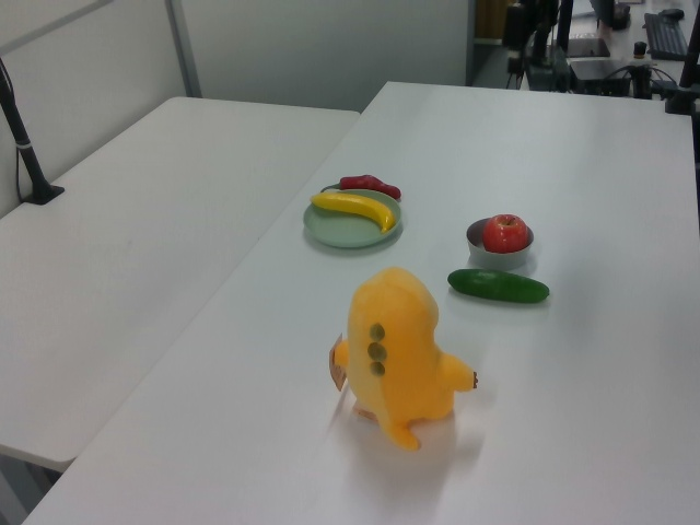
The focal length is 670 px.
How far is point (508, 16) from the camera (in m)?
0.961
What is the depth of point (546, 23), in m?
1.033
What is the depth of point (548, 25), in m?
1.042
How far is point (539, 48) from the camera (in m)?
1.071
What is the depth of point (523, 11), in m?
0.946
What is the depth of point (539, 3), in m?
0.988
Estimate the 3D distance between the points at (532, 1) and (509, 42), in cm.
6.4
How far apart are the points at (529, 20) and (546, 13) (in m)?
0.046
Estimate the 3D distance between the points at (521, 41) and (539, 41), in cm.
11.2
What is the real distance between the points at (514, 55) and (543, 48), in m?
0.096
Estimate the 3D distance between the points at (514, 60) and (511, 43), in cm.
3.5
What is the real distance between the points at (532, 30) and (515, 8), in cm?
4.8
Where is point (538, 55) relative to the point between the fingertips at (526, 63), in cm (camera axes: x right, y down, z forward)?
2.6, -2.2, 2.7
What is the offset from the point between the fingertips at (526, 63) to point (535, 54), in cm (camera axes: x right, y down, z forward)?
2.2, -2.5, 2.9
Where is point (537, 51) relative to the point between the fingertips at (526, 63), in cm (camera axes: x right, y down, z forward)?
2.4, -2.7, 2.5
